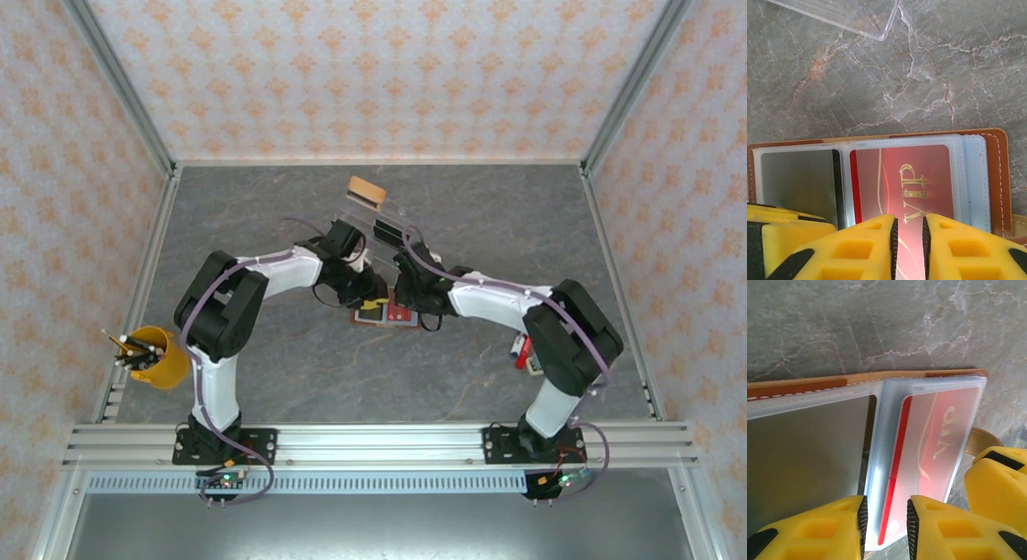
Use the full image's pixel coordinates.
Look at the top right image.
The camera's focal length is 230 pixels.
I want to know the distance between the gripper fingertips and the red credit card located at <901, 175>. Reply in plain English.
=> The Euclidean distance from the gripper fingertips to the red credit card located at <901, 175> is 2.5 cm.
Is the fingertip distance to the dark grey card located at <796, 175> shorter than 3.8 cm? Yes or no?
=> no
